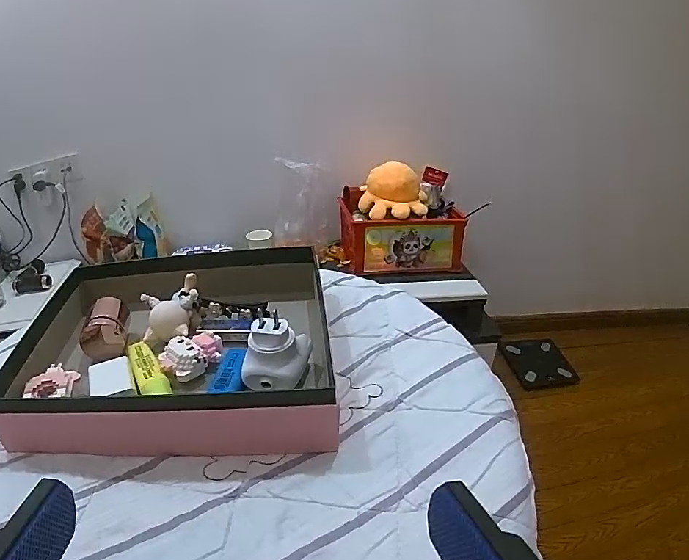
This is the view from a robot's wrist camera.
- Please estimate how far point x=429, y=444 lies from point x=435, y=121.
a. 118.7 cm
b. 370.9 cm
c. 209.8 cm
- a. 118.7 cm
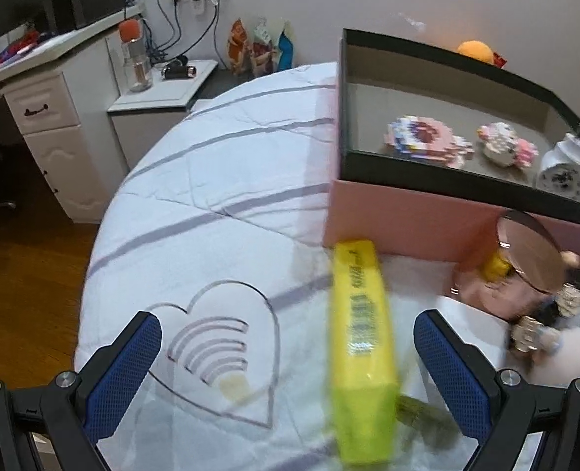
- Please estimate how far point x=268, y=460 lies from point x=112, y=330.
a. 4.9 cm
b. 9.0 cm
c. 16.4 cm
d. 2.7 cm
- b. 9.0 cm
